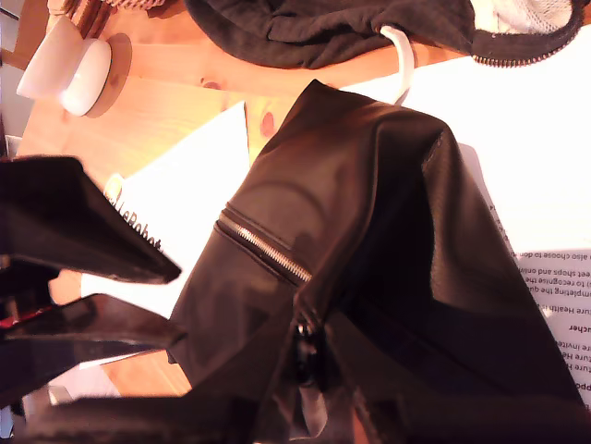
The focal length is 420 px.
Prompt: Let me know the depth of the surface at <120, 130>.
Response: Approximately 21.9in.

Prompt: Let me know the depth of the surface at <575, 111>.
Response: Approximately 8.7in.

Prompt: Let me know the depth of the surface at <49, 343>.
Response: Approximately 6.1in.

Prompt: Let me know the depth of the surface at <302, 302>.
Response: Approximately 4.6in.

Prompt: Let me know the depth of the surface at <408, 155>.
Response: Approximately 6.8in.

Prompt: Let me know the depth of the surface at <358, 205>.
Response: Approximately 5.7in.

